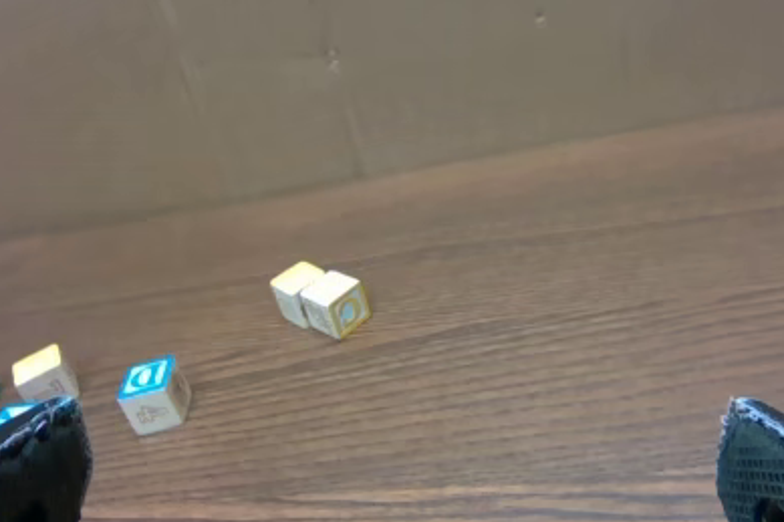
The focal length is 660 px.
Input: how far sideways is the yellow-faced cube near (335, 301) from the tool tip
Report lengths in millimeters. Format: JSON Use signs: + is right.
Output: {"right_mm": -42}
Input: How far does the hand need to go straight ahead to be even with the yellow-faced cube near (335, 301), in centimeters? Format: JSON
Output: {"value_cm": 27.6}
